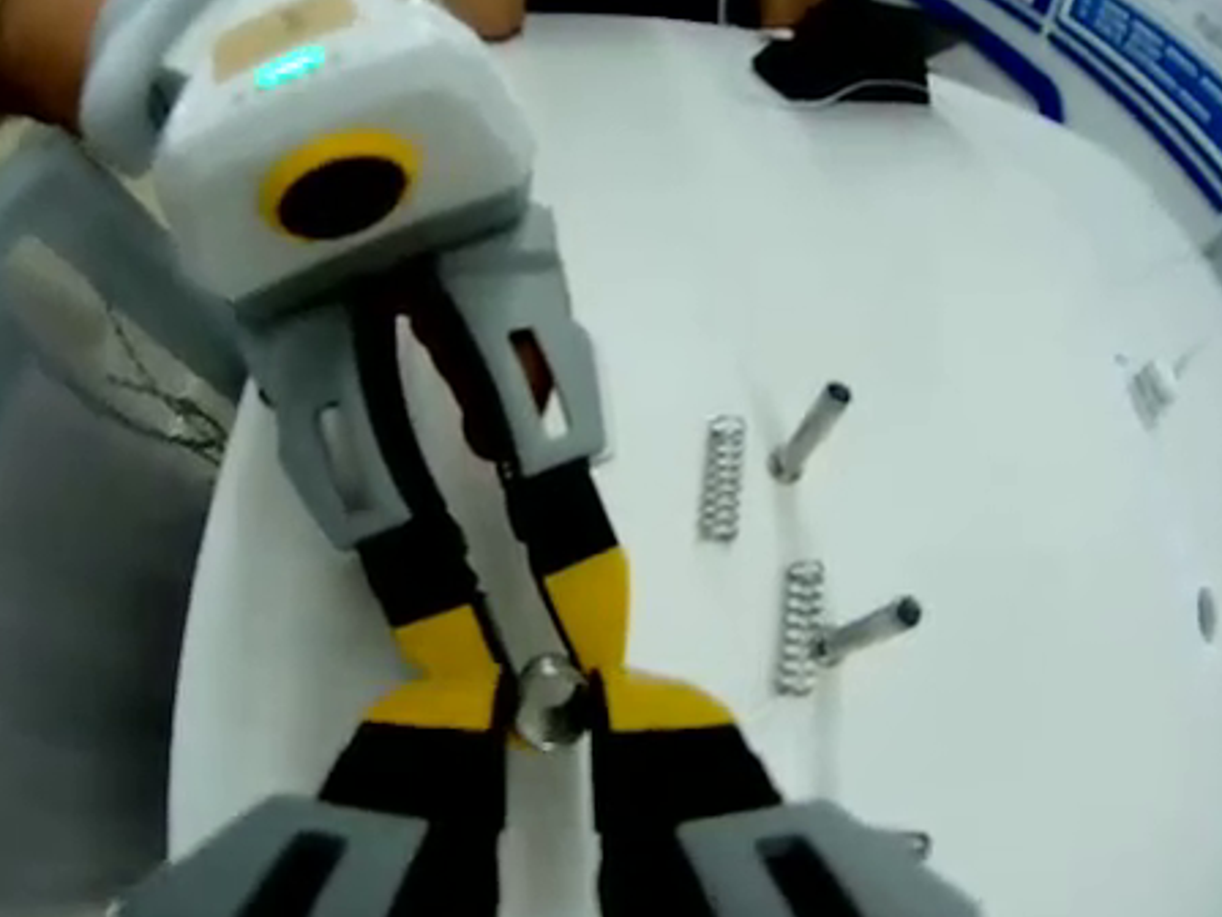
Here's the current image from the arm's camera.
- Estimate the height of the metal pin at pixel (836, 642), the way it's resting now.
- It stands 2 inches high.
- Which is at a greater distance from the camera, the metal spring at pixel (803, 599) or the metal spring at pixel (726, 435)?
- That would be the metal spring at pixel (726, 435).
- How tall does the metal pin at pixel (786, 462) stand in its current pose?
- I'd say 2 inches.
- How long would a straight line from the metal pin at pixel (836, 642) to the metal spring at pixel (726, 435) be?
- Approximately 4 inches.
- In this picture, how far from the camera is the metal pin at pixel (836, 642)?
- Maybe 7 inches.
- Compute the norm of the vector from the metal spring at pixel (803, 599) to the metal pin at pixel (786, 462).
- ~2 inches
